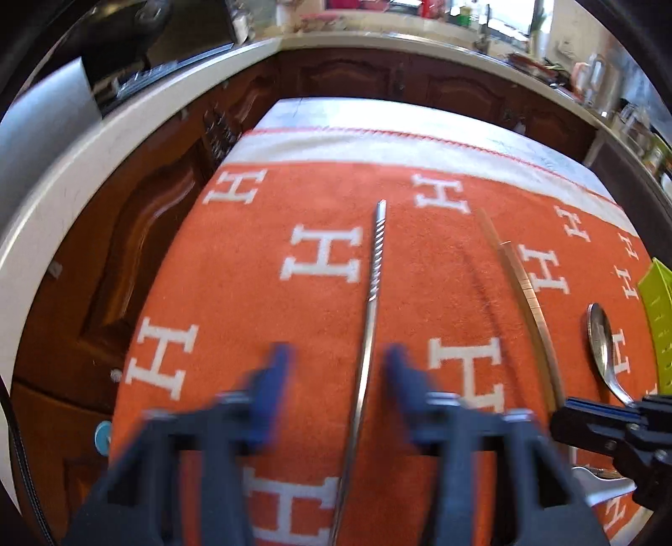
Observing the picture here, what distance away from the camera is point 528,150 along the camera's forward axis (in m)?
0.28

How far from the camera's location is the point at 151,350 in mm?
122

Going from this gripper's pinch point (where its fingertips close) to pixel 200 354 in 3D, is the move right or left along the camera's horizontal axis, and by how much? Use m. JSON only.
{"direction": "left", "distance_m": 0.072}

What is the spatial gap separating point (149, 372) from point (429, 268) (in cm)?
18.1

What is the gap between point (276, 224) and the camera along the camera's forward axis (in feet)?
0.56

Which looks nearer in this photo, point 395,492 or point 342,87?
point 395,492

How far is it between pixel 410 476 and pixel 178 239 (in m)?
0.21

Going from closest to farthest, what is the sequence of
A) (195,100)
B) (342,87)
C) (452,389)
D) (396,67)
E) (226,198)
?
(452,389) < (226,198) < (195,100) < (396,67) < (342,87)

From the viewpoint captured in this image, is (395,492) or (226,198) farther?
(226,198)

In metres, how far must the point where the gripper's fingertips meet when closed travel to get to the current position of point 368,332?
0.02

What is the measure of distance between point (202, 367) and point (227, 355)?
0.054 feet

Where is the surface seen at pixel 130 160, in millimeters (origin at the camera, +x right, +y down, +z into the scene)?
(-193, -118, 165)

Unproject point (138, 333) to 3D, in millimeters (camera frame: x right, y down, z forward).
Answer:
(-124, 31, 127)

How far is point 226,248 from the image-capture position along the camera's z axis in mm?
161

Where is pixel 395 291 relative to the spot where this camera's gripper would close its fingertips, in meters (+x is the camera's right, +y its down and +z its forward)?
(0.035, -0.031, 0.014)

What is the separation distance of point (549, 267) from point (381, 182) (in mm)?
158

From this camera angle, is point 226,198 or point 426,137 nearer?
point 226,198

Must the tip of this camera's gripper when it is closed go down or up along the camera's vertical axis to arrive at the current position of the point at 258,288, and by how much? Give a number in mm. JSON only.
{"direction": "up", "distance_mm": 33}

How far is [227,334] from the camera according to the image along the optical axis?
13.0 centimetres

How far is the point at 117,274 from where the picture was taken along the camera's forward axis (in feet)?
0.61

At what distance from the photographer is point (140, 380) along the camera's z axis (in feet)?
0.37

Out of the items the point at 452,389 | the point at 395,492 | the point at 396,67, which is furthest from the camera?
the point at 396,67

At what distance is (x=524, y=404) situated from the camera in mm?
105

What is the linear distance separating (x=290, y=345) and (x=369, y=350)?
0.131 feet

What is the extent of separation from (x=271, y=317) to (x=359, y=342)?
4.8 cm

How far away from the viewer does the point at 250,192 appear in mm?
192

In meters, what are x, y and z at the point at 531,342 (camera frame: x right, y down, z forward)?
(0.124, 0.036, 0.124)
